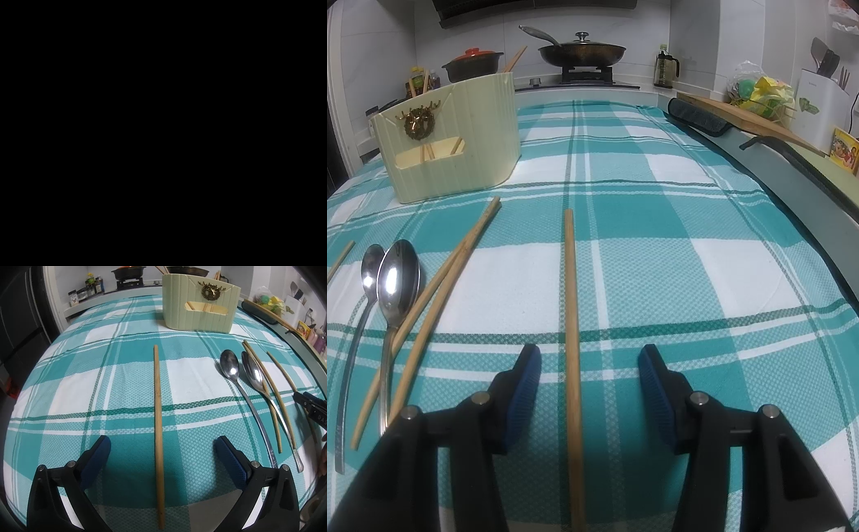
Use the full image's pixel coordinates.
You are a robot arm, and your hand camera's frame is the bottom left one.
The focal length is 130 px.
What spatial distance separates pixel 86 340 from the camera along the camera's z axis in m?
0.229

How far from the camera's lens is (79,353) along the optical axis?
19.9cm

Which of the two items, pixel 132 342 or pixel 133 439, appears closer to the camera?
pixel 133 439

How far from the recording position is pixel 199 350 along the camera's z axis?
0.188 meters

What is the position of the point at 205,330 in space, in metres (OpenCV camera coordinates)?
(0.093, -0.154, 0.233)

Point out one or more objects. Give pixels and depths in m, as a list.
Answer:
- wooden chopstick (158, 409): 0.126 m
- cream utensil holder (199, 314): 0.201 m

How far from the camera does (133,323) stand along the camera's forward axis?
26.3 cm

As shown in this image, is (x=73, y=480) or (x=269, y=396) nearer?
(x=73, y=480)

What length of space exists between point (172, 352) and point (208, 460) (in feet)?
0.514

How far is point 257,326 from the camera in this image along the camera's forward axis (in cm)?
31.7

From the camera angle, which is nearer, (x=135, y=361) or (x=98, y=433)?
(x=98, y=433)

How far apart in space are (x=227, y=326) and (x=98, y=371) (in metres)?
0.278

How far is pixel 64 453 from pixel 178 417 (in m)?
0.132

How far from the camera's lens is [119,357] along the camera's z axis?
0.180 metres

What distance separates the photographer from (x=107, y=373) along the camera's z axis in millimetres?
162

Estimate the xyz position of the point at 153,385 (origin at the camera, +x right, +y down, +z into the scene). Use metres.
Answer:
(-0.010, -0.019, 0.147)

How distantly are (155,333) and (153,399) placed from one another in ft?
0.520

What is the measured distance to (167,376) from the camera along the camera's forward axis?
15.5 cm
